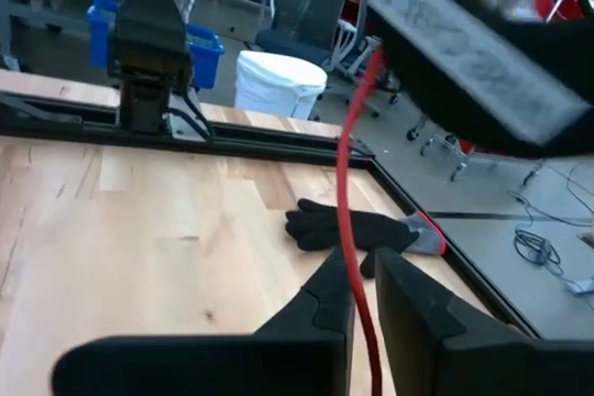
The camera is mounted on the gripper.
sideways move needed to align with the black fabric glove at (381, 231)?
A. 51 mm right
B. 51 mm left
A. 51 mm right
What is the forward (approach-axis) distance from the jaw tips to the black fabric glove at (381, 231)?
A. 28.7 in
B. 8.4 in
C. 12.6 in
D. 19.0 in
C. 12.6 in
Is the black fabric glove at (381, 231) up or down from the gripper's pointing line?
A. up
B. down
B. down
